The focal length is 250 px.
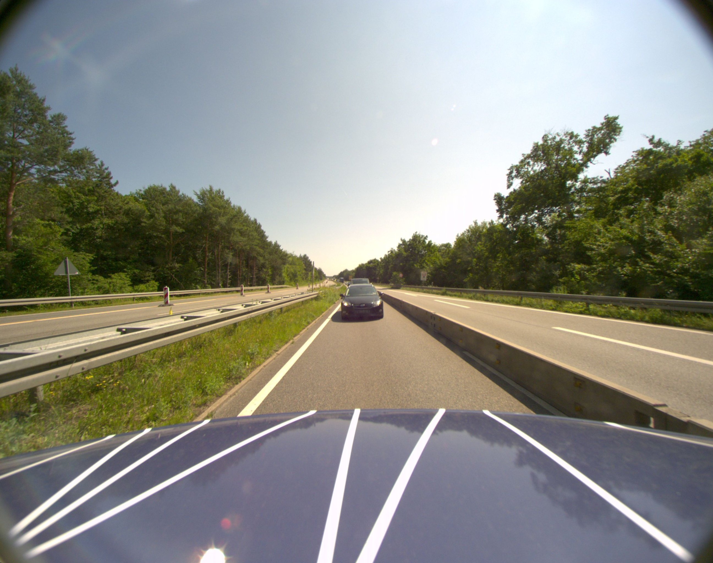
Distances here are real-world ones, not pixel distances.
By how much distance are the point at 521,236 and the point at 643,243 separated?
21.4 metres

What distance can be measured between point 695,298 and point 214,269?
165 ft

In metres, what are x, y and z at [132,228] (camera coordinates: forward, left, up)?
(27.34, 24.66, 6.09)

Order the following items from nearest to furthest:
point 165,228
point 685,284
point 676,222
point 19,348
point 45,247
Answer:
point 19,348
point 685,284
point 676,222
point 45,247
point 165,228

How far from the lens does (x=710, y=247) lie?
8288 mm

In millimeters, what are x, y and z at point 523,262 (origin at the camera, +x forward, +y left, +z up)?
(30993, -20562, 2758)

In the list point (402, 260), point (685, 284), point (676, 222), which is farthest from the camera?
point (402, 260)

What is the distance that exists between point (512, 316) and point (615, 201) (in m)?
14.0

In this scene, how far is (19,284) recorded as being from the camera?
1642 cm

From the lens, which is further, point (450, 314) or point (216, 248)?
point (216, 248)

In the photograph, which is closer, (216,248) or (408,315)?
(408,315)

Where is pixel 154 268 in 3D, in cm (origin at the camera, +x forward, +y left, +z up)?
(2885, 2340, 177)

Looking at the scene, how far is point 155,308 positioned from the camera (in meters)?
15.1

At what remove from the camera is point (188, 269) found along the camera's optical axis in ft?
107

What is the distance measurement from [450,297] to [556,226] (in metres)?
17.8

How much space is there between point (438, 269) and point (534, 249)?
21.1m

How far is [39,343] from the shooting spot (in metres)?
6.34

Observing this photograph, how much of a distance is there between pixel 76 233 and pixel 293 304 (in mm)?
28155

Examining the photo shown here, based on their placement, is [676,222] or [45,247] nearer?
[676,222]

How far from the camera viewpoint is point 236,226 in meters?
35.6

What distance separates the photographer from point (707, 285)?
305 inches

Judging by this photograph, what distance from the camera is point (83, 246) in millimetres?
24553

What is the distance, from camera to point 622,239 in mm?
11721
